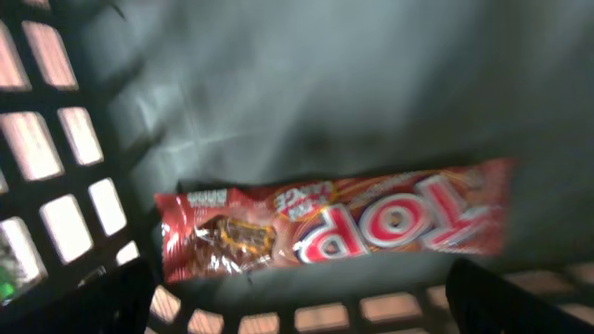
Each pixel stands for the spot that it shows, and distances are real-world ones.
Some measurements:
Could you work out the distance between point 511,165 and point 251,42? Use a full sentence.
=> A string stretched from point 511,165 to point 251,42 would measure 15.5 centimetres.
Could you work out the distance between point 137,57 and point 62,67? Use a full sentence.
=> A string stretched from point 137,57 to point 62,67 would measure 3.4 centimetres.
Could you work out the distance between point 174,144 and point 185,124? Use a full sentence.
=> A string stretched from point 174,144 to point 185,124 would measure 1.3 centimetres.
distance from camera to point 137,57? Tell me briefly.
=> The scene depth at point 137,57 is 15.5 centimetres.
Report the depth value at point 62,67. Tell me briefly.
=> The camera sees point 62,67 at a depth of 14.6 centimetres.
